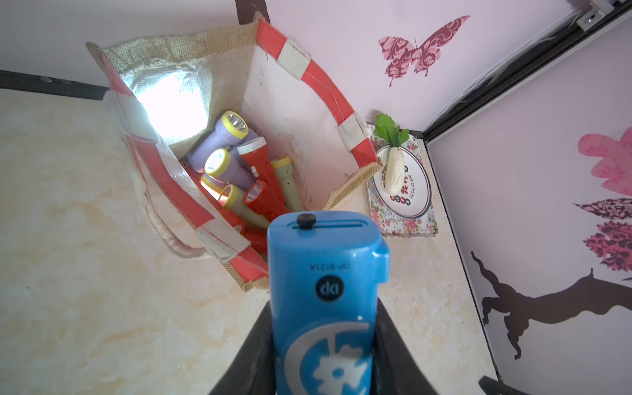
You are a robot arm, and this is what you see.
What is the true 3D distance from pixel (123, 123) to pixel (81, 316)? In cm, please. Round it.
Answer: 29 cm.
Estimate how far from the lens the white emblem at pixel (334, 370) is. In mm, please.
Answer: 69 mm.
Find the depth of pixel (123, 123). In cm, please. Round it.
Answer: 18 cm.
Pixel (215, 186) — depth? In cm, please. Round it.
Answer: 36 cm.
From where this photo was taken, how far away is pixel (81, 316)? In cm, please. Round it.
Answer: 29 cm.
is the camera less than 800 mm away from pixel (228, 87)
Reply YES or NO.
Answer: YES.
